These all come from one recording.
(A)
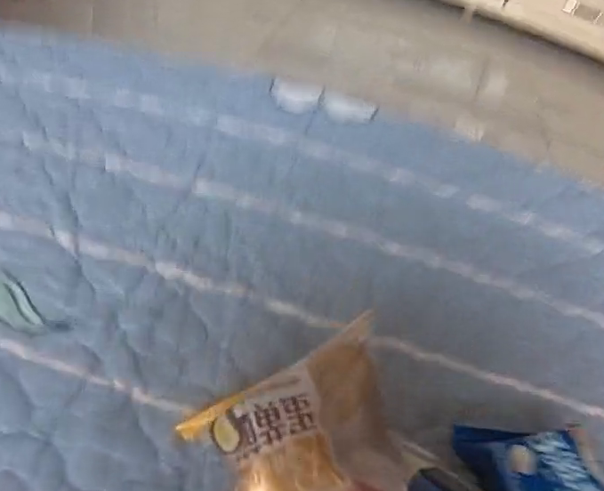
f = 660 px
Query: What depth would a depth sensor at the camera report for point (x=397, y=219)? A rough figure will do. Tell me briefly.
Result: The camera is 340 mm from point (x=397, y=219).
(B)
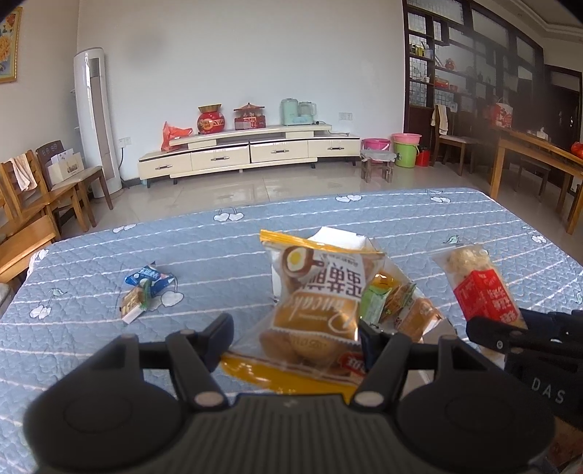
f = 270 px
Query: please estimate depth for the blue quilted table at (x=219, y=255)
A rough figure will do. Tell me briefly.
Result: I'd say 435 mm.
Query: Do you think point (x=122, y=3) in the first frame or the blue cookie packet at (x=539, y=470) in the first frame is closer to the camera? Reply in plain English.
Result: The blue cookie packet at (x=539, y=470) in the first frame, it seems.
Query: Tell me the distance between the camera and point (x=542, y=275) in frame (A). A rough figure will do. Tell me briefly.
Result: The depth is 333 mm.
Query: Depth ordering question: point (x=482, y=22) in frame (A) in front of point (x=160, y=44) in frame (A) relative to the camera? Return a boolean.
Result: False
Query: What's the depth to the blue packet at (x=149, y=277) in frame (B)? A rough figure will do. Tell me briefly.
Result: 350 mm, roughly.
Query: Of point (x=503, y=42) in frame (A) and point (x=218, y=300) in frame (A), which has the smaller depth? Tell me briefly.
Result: The closer one is point (x=218, y=300) in frame (A).
